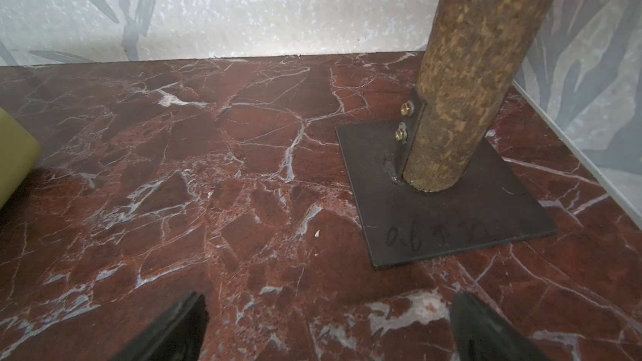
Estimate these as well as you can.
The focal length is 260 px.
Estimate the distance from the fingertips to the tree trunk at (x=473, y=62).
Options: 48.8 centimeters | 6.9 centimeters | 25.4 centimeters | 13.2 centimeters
13.2 centimeters
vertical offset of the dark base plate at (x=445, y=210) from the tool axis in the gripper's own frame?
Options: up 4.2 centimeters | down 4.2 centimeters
down 4.2 centimeters
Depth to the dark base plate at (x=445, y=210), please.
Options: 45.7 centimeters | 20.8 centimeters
20.8 centimeters
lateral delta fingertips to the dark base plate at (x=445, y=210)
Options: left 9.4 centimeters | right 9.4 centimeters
right 9.4 centimeters
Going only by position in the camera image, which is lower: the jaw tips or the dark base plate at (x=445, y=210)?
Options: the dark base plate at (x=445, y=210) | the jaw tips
the jaw tips
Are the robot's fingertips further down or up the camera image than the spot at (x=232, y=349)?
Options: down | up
up
